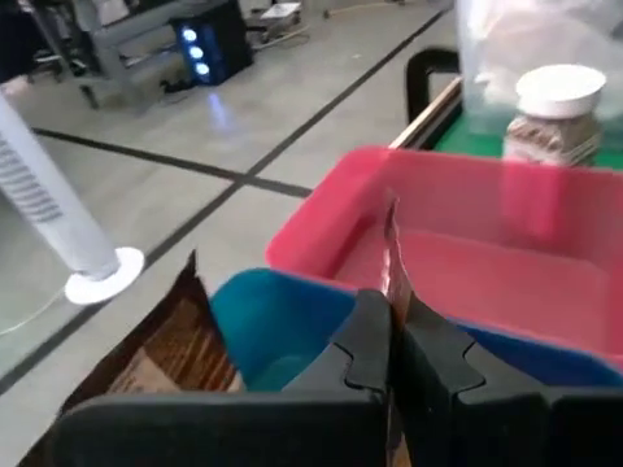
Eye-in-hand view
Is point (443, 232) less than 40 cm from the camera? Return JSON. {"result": true}
